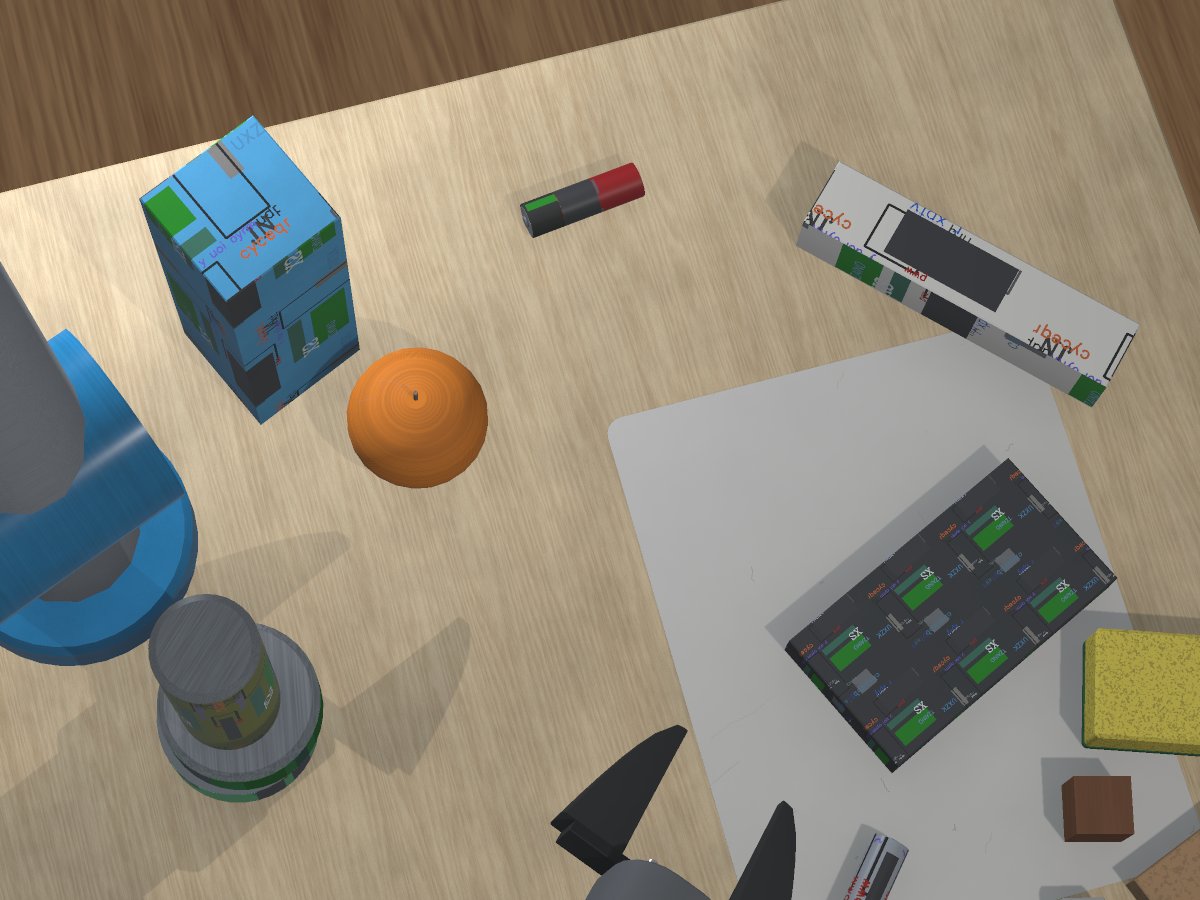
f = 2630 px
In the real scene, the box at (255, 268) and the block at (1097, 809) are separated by 0.53 meters, point to point.
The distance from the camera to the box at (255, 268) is 1.29 meters.
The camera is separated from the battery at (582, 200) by 1.51 meters.
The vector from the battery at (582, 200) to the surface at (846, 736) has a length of 0.34 meters.
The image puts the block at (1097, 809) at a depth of 1.41 meters.
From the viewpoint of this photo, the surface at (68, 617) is 1.42 meters away.
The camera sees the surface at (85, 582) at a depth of 1.39 meters.
